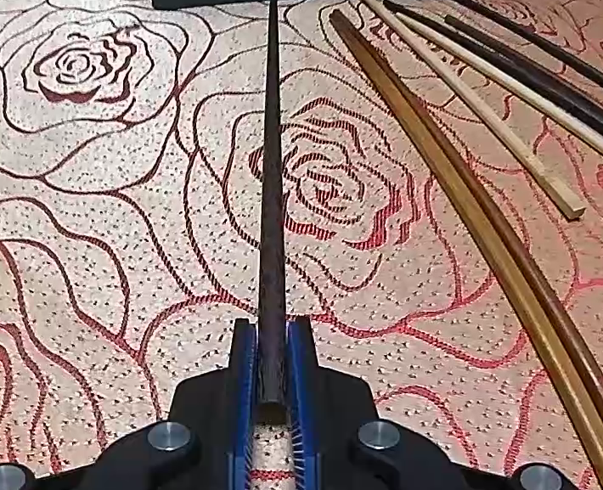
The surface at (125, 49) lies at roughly 24.5 cm from the camera.
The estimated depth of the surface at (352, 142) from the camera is 20.2 cm.
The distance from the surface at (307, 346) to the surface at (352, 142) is 11.1 cm.
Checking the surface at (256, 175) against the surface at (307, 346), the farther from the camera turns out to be the surface at (256, 175).
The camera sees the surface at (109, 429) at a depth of 12.3 cm.
